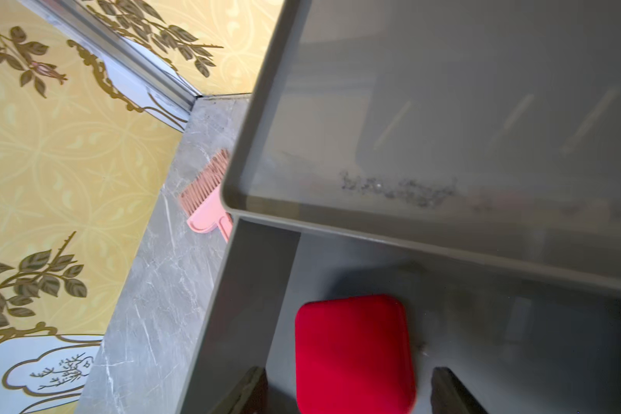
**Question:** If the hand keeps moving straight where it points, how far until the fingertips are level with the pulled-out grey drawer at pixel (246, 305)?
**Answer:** 5.0 centimetres.

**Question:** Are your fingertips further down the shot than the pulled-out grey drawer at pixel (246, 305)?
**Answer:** Yes.

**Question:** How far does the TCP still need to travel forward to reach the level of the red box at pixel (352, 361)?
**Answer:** 1.6 centimetres.

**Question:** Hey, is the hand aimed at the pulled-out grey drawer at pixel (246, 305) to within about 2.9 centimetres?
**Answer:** No.

